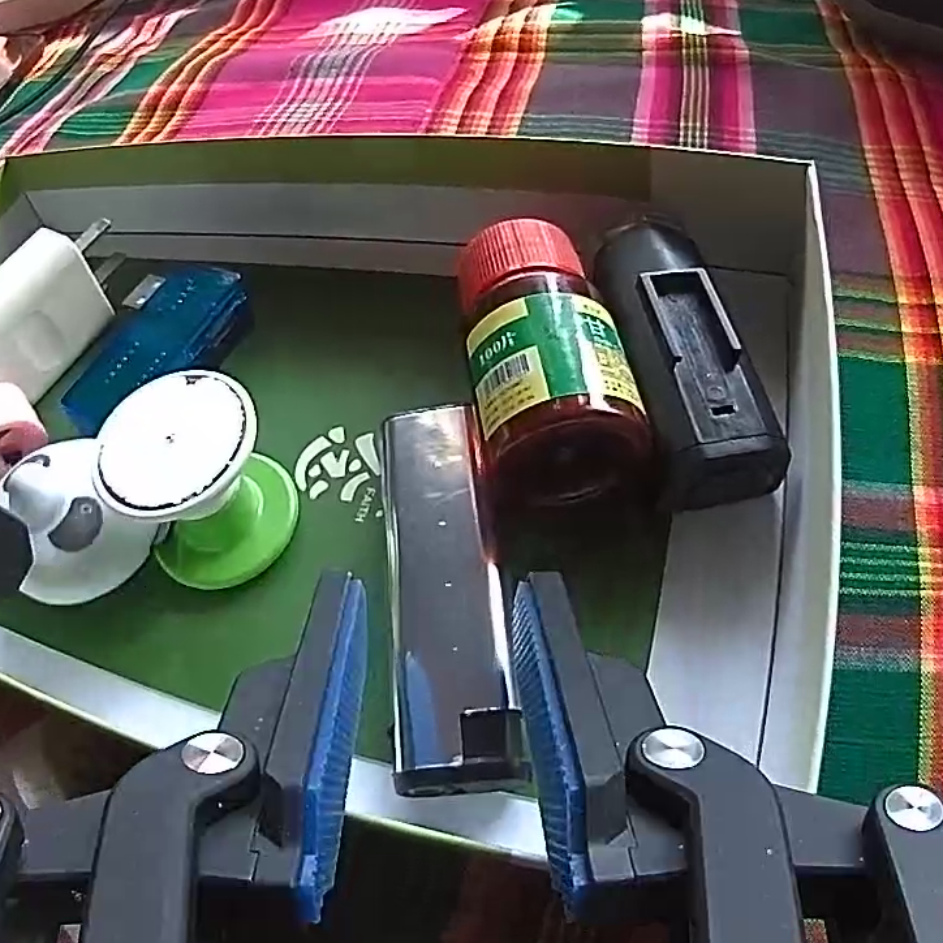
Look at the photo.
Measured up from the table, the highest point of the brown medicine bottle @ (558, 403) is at 0.034 meters.
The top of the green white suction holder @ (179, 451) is 0.034 meters above the table.
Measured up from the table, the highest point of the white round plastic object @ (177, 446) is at 0.034 meters.
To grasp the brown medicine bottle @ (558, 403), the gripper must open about 0.029 meters.
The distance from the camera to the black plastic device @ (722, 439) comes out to 0.139 meters.
